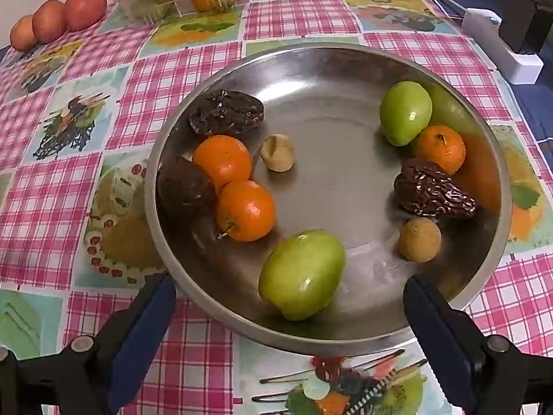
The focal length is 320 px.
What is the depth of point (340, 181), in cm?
21.9
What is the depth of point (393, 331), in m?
0.135
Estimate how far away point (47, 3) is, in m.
0.372
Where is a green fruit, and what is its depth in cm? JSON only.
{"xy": [301, 274], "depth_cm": 15.1}
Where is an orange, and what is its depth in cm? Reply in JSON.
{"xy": [246, 210], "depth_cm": 17.5}
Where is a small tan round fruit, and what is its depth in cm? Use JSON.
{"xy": [418, 245], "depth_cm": 17.1}
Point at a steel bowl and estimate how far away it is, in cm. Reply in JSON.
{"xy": [321, 93], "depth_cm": 26.2}
